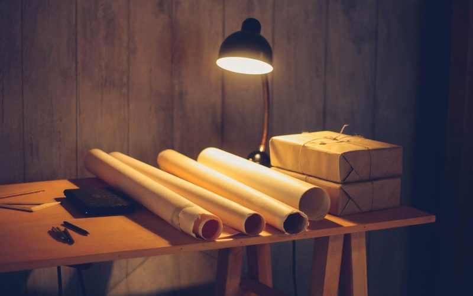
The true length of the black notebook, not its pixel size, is 0.18 m.
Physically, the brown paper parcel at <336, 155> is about 0.35 m in length.
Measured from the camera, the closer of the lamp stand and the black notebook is the black notebook.
